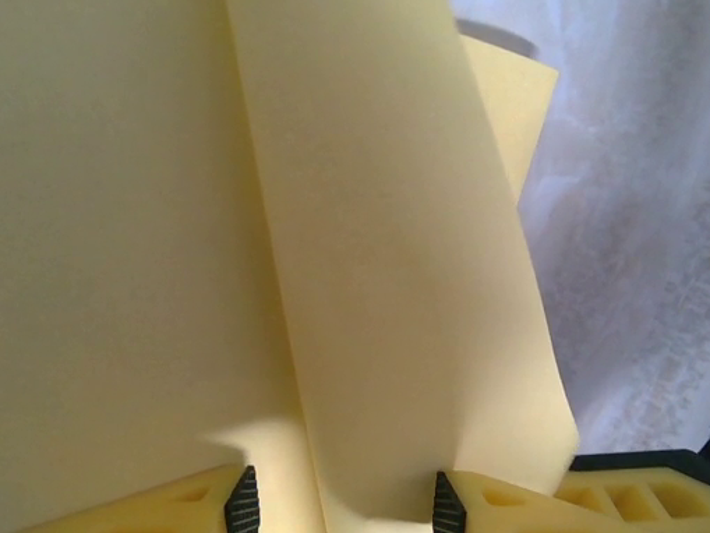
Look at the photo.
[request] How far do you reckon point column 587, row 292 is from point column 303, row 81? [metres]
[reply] 0.133
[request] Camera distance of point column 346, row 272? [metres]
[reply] 0.085
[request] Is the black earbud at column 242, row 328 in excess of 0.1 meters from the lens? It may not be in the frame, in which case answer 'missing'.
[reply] missing
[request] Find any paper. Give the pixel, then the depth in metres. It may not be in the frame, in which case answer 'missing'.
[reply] column 115, row 235, 0.063 meters
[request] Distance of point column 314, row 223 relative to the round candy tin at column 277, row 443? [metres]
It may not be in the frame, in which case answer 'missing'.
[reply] missing
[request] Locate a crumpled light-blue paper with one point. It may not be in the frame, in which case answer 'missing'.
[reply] missing
